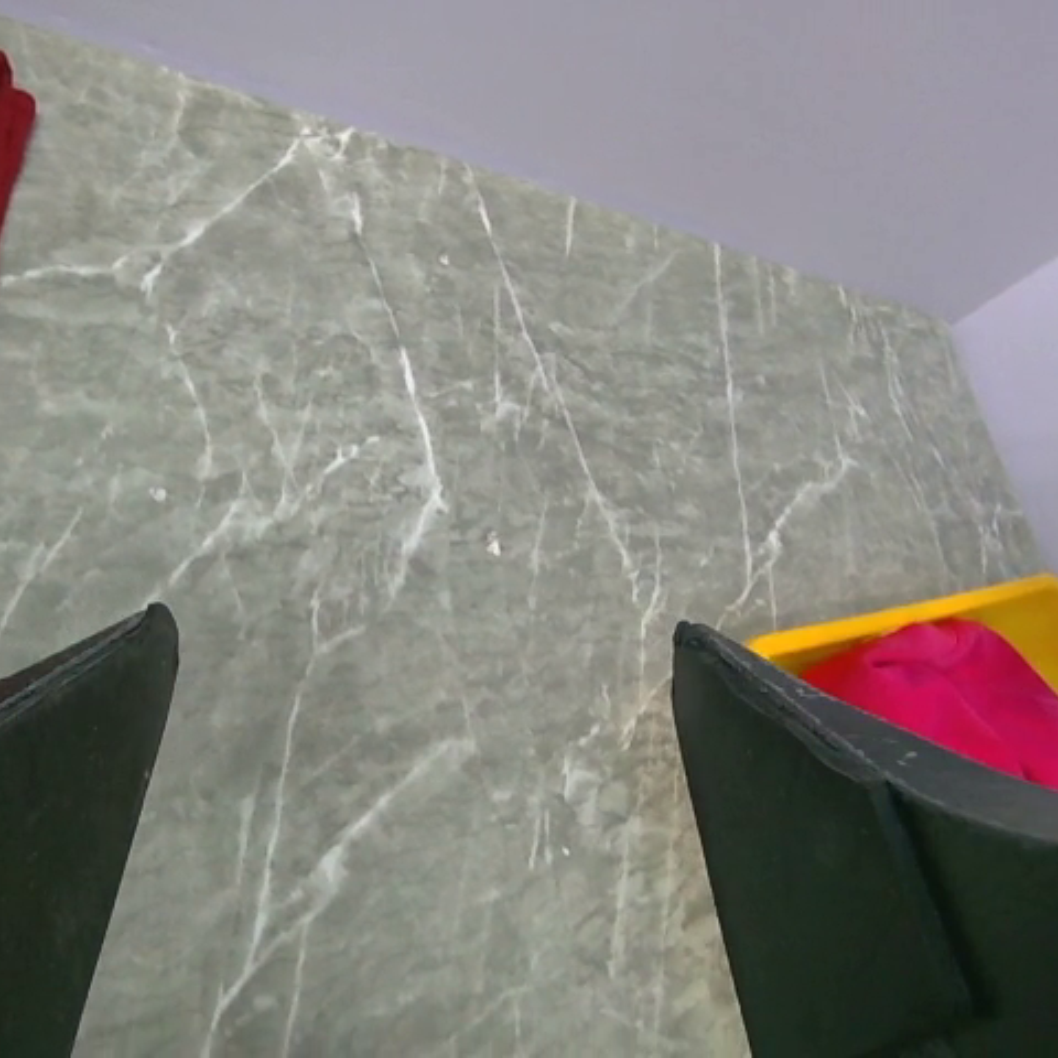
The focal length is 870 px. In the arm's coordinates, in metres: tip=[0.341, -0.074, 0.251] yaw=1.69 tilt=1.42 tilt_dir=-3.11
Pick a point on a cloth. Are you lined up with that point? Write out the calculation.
Cloth: pixel (946, 682)
Where the gripper would land if lowered straight down: (147, 843)
Gap right in the image ≈ 0.397 m
Gap up in the image ≈ 0.110 m
Image right, in the arm's axes = (cos(yaw), sin(yaw)) = (cos(1.69), sin(1.69)) = (-0.119, 0.993)
Image up, in the arm's axes = (-sin(yaw), cos(yaw)) = (-0.993, -0.119)
Move = gap right × image right + gap up × image up = 0.397 × (-0.119, 0.993) + 0.110 × (-0.993, -0.119) = (-0.156, 0.381) m
New position = tip + move = (0.341, -0.074) + (-0.156, 0.381) = (0.185, 0.307) m
Length of the move = √((-0.156)² + 0.381²) = 0.412 m
Lined up (within 0.02 m)? 0.412 ≥ 0.02, so no
